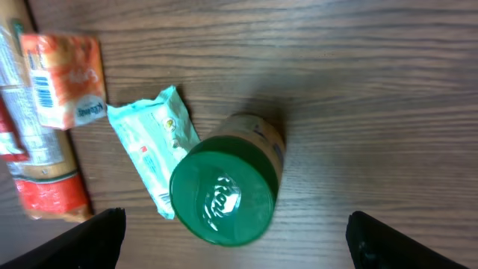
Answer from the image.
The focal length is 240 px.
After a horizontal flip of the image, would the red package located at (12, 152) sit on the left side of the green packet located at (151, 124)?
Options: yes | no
no
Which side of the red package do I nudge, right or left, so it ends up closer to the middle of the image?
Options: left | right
left
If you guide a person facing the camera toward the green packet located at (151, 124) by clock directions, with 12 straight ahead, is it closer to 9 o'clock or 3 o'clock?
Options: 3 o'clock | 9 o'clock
3 o'clock
